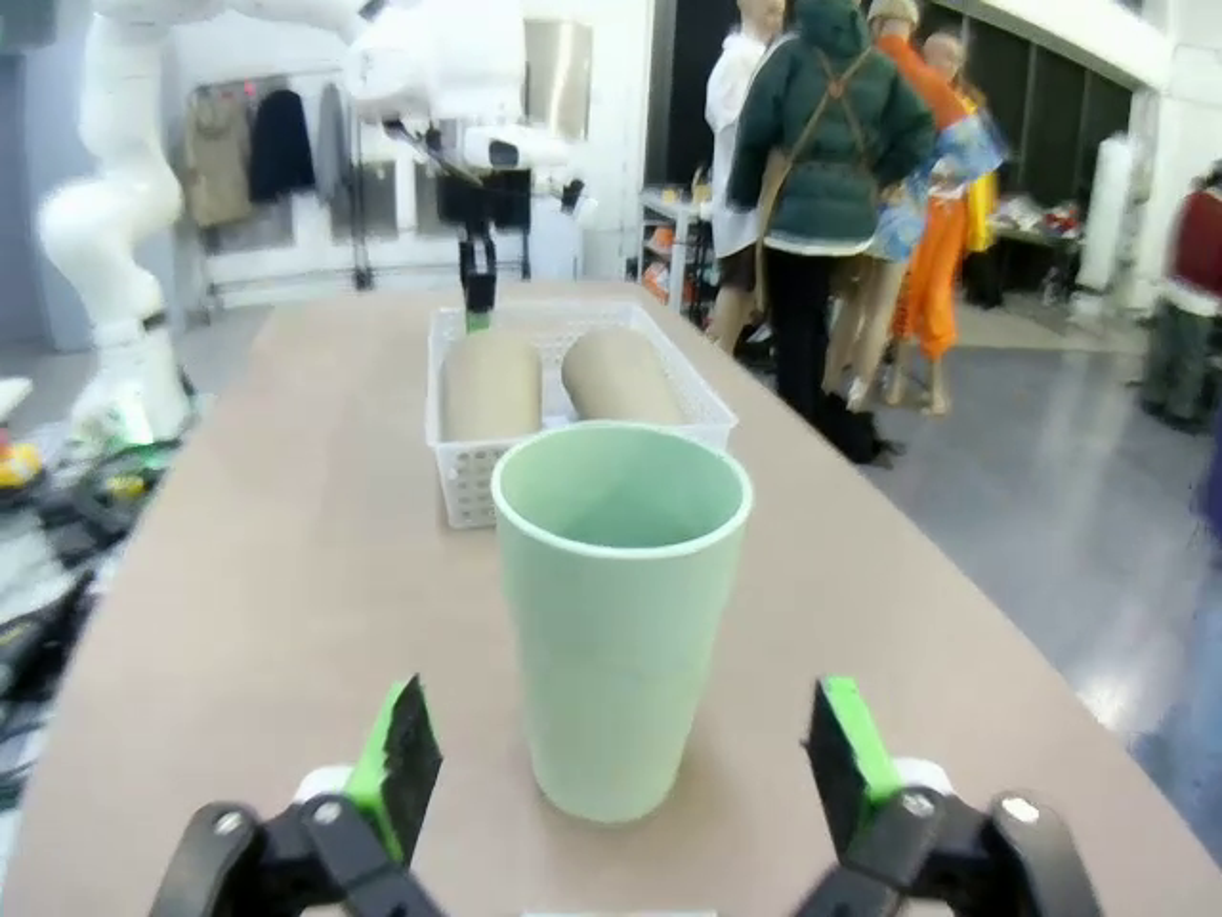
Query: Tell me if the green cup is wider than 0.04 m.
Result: Yes.
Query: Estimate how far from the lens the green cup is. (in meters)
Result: Roughly 0.208 m.
